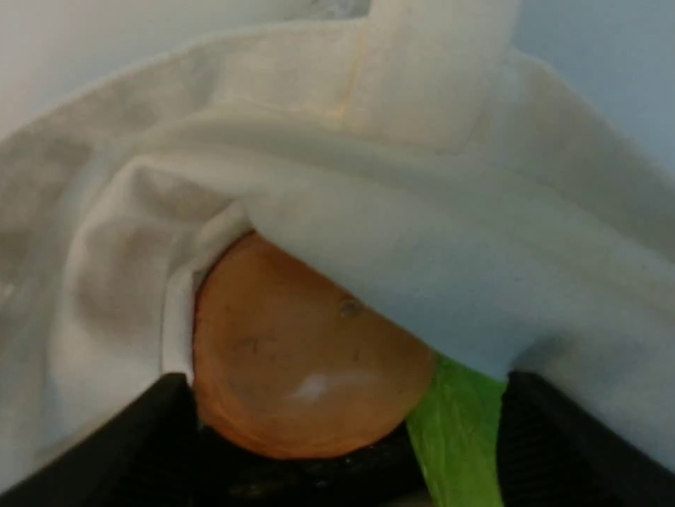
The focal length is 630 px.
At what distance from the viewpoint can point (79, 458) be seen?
0.084 meters

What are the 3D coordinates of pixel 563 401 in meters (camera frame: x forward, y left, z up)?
(0.102, -0.036, -0.024)

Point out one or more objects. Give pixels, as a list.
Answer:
- tan-brown potato [298, 373]

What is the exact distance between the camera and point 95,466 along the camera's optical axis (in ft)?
0.268

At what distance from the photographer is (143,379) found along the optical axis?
13.9 centimetres

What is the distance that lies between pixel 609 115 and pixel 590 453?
17.6cm

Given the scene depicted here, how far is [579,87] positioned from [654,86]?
1.05 inches

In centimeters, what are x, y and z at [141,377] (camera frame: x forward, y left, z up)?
(13.9, 4.3, -2.7)

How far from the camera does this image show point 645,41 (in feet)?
0.760

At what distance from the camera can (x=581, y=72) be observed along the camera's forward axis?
0.231 metres

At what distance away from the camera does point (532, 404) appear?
3.98 inches

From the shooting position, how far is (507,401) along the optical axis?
0.372 feet

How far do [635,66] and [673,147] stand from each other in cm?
3.2

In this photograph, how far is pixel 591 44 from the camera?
23.2 centimetres
